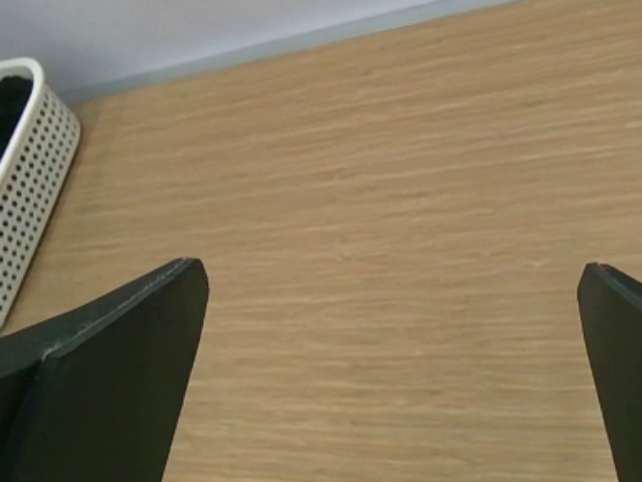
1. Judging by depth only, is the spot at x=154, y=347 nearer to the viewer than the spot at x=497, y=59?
yes
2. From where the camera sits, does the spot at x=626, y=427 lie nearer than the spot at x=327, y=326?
yes
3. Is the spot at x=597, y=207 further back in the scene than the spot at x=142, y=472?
yes
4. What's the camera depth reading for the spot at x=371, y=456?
~44.8 cm
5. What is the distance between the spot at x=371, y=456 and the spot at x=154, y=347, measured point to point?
~35.1 cm
